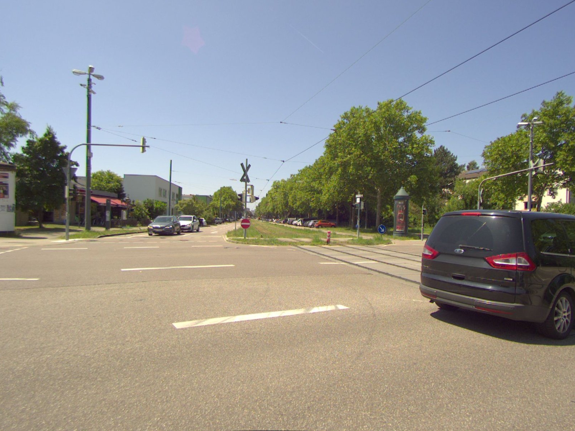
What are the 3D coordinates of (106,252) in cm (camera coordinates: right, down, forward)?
(-651, 128, 1240)

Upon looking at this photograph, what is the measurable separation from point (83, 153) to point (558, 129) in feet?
137

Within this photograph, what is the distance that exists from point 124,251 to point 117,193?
39.7 meters

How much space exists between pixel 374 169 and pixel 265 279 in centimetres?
3568

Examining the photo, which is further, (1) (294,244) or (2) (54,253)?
(1) (294,244)

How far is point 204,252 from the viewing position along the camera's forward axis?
12886 millimetres

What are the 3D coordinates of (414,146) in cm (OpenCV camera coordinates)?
(1510, -790, 4295)

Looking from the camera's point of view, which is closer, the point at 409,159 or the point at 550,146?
the point at 550,146

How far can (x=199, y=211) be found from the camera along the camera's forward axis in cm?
7346

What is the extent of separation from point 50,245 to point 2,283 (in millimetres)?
8748

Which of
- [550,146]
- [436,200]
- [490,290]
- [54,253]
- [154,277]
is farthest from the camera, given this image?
[436,200]

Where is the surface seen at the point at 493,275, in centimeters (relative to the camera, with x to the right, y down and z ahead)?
(248, 70, 438)

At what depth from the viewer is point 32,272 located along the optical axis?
25.9 ft

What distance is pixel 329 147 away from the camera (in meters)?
45.7

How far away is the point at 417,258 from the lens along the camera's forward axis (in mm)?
5206

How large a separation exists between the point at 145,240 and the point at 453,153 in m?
70.4

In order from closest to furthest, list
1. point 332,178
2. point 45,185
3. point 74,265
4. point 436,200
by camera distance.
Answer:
1. point 74,265
2. point 45,185
3. point 332,178
4. point 436,200

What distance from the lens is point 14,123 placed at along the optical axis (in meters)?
27.3

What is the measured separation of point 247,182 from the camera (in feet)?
78.1

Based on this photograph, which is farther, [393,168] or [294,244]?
[393,168]

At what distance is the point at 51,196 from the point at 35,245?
17492mm

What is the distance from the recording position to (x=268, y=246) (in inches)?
660

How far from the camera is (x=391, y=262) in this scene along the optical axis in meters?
12.7
